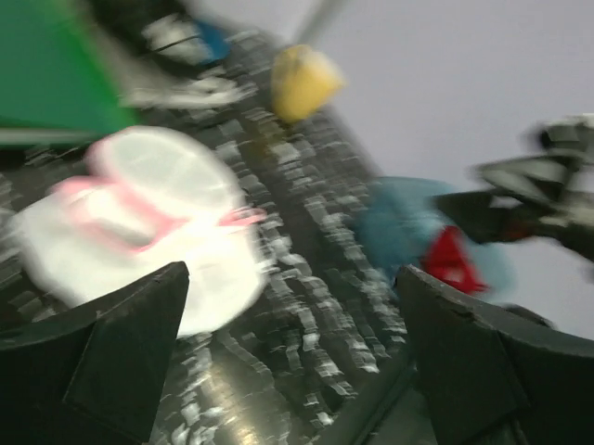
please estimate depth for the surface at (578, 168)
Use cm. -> 32.1 cm
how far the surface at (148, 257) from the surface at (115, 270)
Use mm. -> 27 mm
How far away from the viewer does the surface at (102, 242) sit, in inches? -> 11.6 in
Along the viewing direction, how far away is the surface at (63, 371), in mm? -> 73 mm
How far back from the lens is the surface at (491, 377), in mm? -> 82 mm
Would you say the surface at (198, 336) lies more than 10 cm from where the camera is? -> Yes
